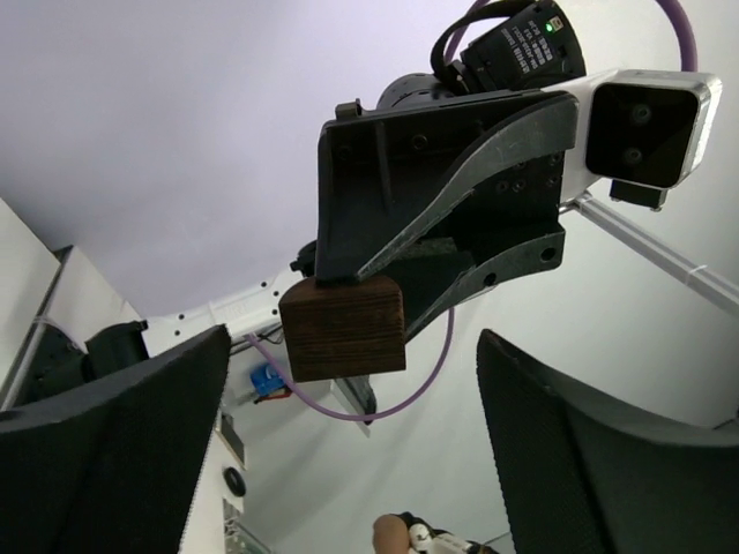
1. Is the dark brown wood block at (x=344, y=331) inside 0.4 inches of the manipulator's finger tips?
Nope.
